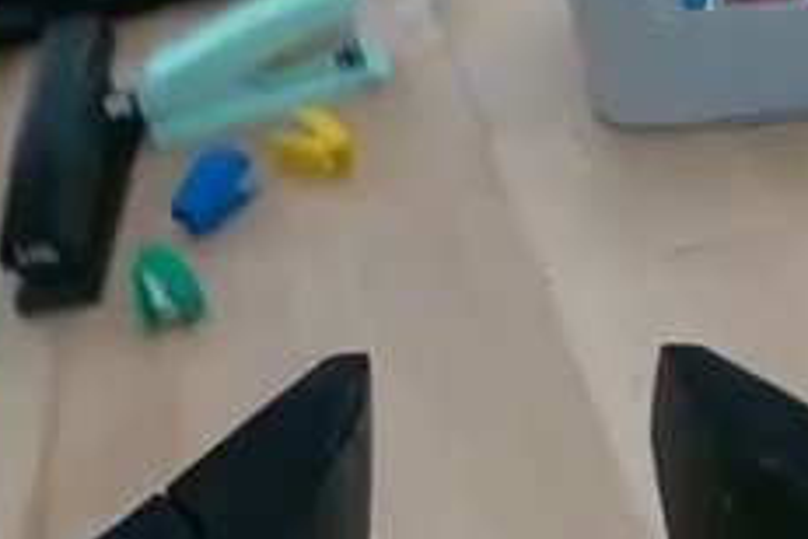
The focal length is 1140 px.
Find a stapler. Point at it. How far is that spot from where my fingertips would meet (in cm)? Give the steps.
Where the fingertips would meet: pixel (509, 395), depth ≈ 10.9 cm
Stapler: pixel (274, 57), depth ≈ 54.7 cm
Forward = object depth − fingertip depth = 54.7 − 10.9 = 43.8 cm
Right of the fingertips ≈ -7.1 cm
Down from the fingertips ≈ -8.8 cm
Straight-line distance = √(forward² + right² + down²) = √(43.8² + (-7.1)² + (-8.8)²) = 45.2 cm
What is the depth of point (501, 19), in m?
0.580
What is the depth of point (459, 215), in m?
0.461
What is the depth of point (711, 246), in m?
0.417
